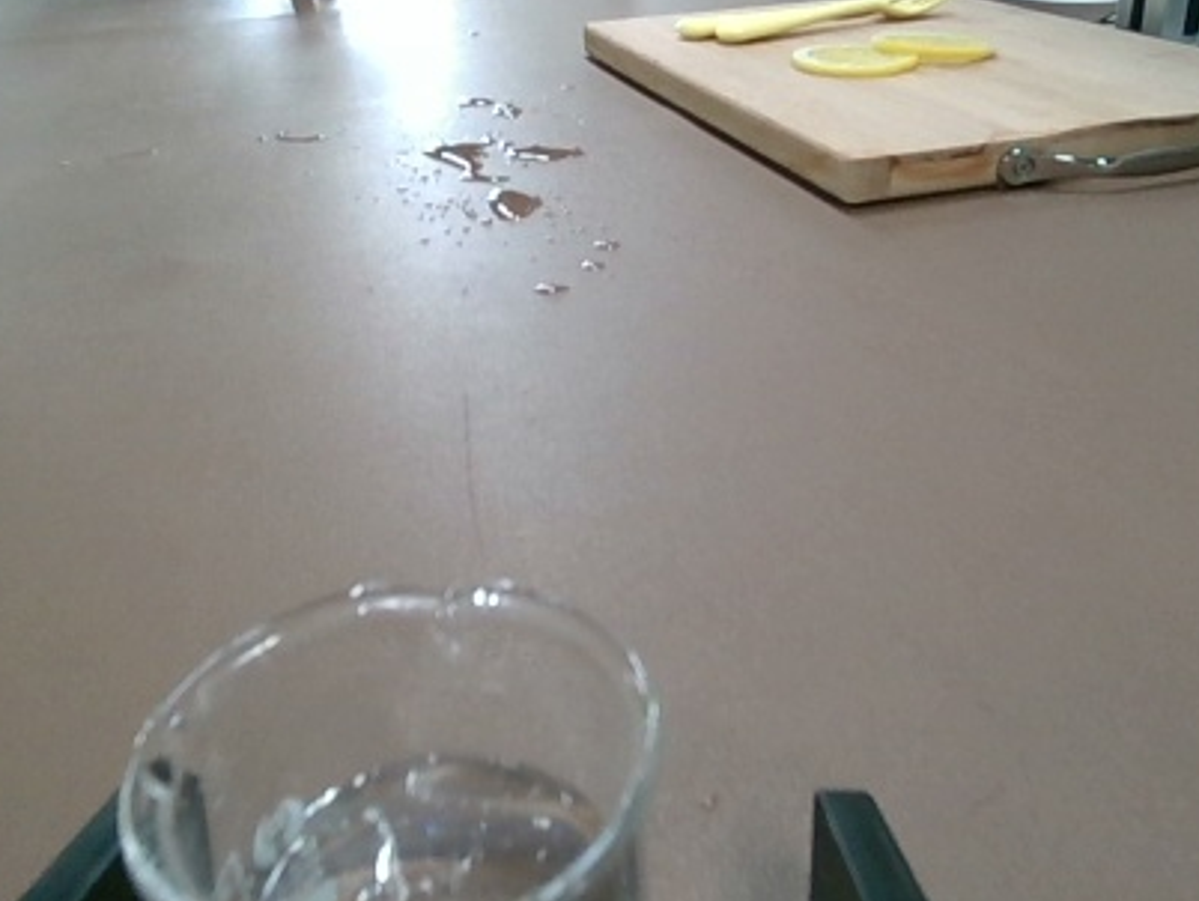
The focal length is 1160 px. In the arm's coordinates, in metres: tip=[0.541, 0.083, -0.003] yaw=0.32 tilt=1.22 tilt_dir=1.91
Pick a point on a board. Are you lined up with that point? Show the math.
Board: at (1024, 96)
Spot straight below the gripper: (507, 819)
Offset right in the image: about 0.199 m
Offset up in the image: about 0.358 m
Image right, in the arm's axes = (cos(yaw), sin(yaw)) = (cos(0.32), sin(0.32)) = (0.949, 0.315)
Image up, in the arm's axes = (-sin(yaw), cos(yaw)) = (-0.315, 0.949)
Move = offset right * image right + offset up * image up = 0.199 * (0.949, 0.315) + 0.358 * (-0.315, 0.949) = (0.076, 0.402) m
Goal = tip + move = (0.541, 0.083) + (0.076, 0.402) = (0.617, 0.485) m
Distance to move = sqrt(0.076^2 + 0.402^2) = 0.409 m
Lined up (within 0.02 m)? 0.409 >= 0.02, so no
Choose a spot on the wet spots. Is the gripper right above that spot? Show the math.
Wet spots: at (508, 198)
Spot straight below the gripper: (507, 819)
Offset right in the image: about -0.014 m
Offset up in the image: about 0.313 m
Image right, in the arm's axes = (cos(yaw), sin(yaw)) = (cos(0.32), sin(0.32)) = (0.949, 0.315)
Image up, in the arm's axes = (-sin(yaw), cos(yaw)) = (-0.315, 0.949)
Move = offset right * image right + offset up * image up = -0.014 * (0.949, 0.315) + 0.313 * (-0.315, 0.949) = (-0.112, 0.293) m
Goal = tip + move = (0.541, 0.083) + (-0.112, 0.293) = (0.429, 0.376) m
Distance to move = sqrt((-0.112)^2 + 0.293^2) = 0.314 m
Lined up (within 0.02 m)? 0.314 >= 0.02, so no
